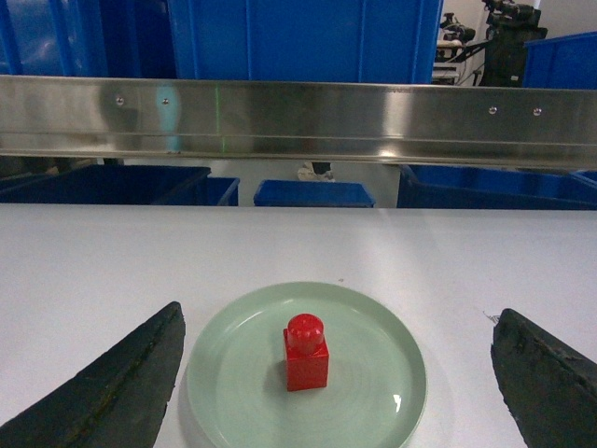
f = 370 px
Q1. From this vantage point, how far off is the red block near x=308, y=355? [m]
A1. 0.271 m

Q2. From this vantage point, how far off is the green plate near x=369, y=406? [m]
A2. 0.276 m

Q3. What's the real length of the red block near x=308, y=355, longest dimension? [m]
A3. 0.059 m

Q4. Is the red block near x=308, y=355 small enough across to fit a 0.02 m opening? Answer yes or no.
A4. No

